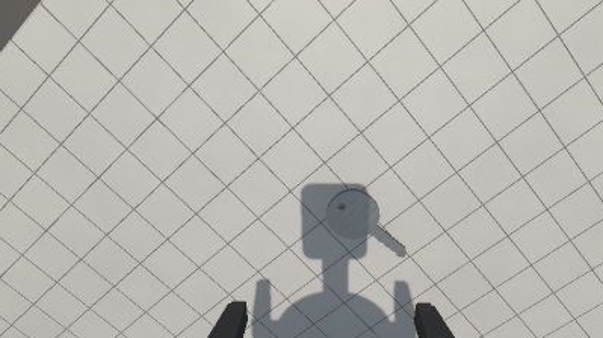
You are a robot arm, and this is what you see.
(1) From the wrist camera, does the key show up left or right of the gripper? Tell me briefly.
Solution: Looks like right.
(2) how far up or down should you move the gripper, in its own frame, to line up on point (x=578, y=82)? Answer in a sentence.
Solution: Jog 0.086 meters up.
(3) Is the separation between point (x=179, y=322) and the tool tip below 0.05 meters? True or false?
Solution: False
